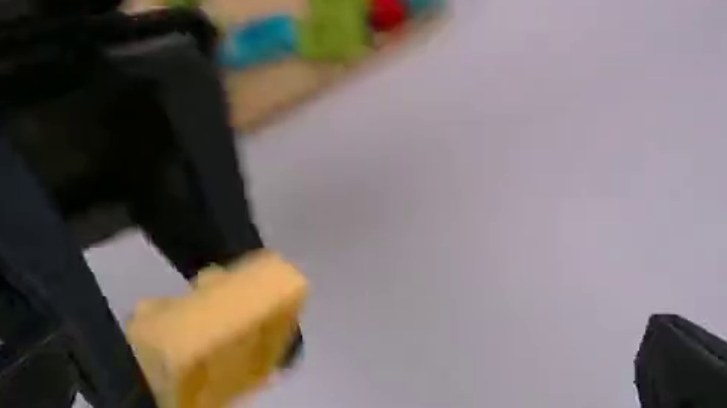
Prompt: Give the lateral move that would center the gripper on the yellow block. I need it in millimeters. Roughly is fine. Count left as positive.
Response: 30

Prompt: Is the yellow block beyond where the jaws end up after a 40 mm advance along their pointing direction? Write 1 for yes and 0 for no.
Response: 0

